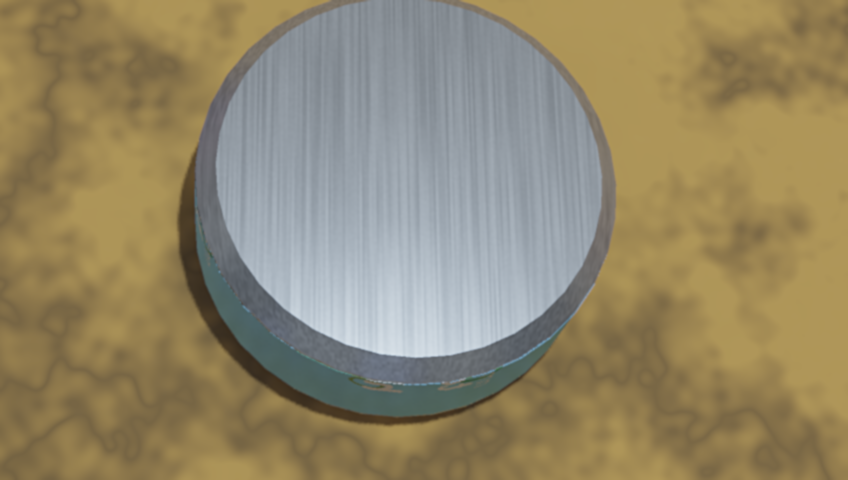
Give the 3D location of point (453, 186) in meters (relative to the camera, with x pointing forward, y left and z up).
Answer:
(0.304, -0.006, 0.011)

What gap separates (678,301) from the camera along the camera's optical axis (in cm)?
34.0

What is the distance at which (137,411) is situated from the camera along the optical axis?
316 millimetres

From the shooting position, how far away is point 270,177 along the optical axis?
30.0 cm

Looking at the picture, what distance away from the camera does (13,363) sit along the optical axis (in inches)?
12.43

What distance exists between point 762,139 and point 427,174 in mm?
95

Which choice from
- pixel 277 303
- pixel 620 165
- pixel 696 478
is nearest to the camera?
pixel 277 303

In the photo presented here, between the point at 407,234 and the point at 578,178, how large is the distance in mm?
37

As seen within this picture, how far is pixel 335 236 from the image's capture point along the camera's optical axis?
0.297 m

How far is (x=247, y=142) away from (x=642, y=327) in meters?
0.098

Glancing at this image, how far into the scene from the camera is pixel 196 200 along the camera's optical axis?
0.989 ft

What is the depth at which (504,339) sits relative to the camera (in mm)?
295

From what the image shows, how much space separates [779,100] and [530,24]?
6.1 centimetres

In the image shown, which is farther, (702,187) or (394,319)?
(702,187)

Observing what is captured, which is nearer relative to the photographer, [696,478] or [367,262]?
[367,262]

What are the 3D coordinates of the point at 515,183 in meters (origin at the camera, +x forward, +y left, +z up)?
(0.306, -0.018, 0.011)

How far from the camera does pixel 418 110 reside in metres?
0.309
